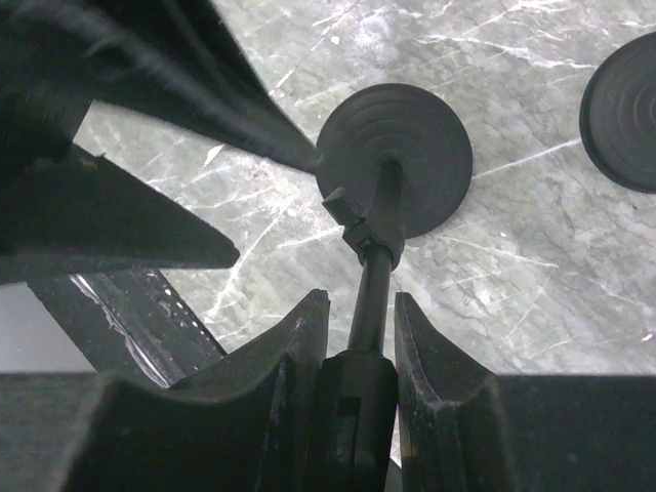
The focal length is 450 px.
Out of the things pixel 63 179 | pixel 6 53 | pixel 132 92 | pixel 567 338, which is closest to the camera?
pixel 6 53

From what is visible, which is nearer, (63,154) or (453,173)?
(63,154)

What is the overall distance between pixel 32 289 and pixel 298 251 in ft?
0.920

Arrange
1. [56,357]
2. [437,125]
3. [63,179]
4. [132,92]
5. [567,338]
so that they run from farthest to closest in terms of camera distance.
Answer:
[56,357] → [567,338] → [437,125] → [63,179] → [132,92]

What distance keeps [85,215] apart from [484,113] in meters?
0.272

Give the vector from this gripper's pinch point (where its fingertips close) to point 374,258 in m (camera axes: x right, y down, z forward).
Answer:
(0.009, -0.013, 0.039)

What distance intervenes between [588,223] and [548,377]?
1.078ft

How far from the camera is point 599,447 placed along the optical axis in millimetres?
28

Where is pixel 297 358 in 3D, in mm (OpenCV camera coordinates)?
(-6, 23, 92)

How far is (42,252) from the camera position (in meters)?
0.146

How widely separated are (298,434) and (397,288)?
0.272m

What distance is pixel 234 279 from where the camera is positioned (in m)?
0.404

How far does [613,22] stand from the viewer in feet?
0.951

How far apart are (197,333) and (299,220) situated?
0.474 ft

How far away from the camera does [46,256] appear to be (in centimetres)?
14.8

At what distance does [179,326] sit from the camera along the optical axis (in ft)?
1.393

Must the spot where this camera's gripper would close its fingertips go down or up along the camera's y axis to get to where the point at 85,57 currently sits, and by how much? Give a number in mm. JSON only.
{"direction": "up", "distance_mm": 60}

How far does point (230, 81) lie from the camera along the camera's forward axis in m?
0.148

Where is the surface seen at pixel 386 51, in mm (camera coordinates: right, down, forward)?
(46, -151, 342)

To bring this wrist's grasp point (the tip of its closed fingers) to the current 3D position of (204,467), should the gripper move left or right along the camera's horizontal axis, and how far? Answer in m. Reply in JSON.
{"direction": "left", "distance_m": 0.026}

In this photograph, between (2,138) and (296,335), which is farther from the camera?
(2,138)

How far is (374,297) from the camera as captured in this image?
0.164 metres

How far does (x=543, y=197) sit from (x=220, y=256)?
0.243 m

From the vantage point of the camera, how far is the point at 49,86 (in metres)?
0.106

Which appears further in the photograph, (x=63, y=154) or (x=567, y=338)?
(x=567, y=338)

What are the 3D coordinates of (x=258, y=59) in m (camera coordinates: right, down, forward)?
(-0.056, -0.154, 0.375)

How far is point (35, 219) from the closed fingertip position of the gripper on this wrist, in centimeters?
10.7
